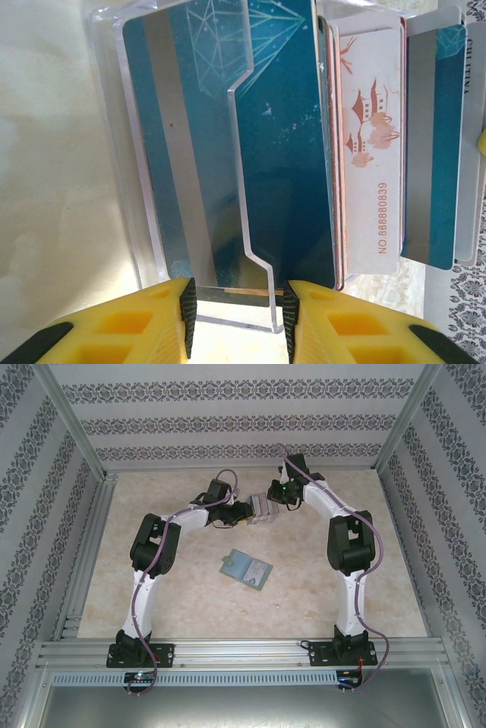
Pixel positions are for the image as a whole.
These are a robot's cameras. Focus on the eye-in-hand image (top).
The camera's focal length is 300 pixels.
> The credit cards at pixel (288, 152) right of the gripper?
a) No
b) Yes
b
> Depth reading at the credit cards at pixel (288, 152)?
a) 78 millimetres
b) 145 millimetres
a
